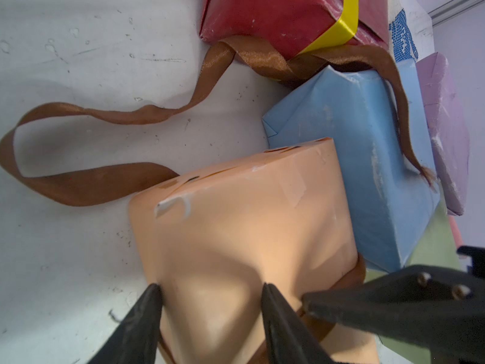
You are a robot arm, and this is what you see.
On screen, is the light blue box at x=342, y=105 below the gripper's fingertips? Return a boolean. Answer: False.
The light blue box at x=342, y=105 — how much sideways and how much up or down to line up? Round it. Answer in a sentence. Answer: The planar move that aligns the end effector with the light blue box is 8cm to the right and 7cm up.
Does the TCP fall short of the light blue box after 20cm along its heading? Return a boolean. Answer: false
